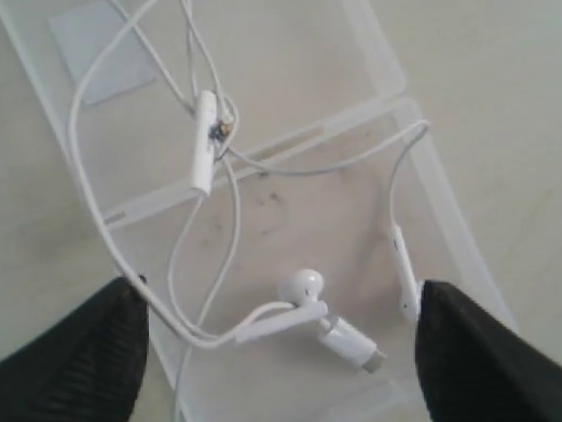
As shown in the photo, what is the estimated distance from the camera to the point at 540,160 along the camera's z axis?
198 mm

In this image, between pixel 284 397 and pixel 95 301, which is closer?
pixel 95 301

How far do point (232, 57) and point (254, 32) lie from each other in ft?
0.038

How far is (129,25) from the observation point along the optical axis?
178 mm

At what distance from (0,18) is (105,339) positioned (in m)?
0.134

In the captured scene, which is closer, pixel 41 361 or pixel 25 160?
pixel 41 361

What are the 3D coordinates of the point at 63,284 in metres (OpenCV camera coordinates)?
(-0.072, 0.024, 0.180)

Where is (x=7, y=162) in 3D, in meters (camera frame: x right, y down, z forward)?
(-0.090, -0.016, 0.176)

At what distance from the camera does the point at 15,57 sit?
0.573 ft

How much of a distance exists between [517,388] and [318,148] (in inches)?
4.80

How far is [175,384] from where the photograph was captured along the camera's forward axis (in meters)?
0.186

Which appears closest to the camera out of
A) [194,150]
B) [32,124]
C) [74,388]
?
[74,388]

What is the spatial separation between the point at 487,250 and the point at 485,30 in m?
0.081

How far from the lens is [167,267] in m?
0.183

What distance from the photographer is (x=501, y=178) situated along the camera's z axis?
0.196m

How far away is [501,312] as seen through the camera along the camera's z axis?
7.80 inches

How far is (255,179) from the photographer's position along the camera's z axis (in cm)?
18.5

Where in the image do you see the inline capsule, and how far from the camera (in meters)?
(203,139), 0.155 meters
